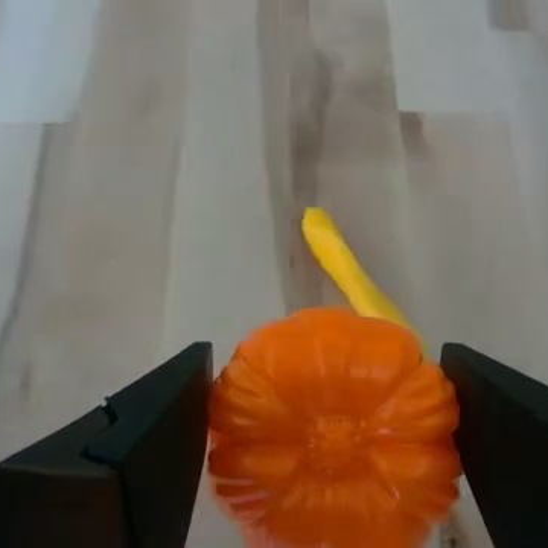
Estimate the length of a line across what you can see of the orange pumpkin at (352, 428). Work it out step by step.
Actual size ≈ 4.5 cm
Edge pixels: (210, 428), (454, 428)
Size in pixels = 454 − 210 = 244 px
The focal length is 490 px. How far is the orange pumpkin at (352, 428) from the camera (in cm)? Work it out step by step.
Depth = focal length × actual size / size in pixels = 490 × 4.5 / 244 = 9.0 cm
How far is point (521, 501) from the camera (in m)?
0.074
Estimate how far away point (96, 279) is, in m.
0.178
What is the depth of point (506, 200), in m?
0.184
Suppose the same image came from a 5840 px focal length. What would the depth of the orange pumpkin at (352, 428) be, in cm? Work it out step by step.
Depth = focal length × actual size / size in pixels = 5840 × 4.5 / 244 = 107.7 cm
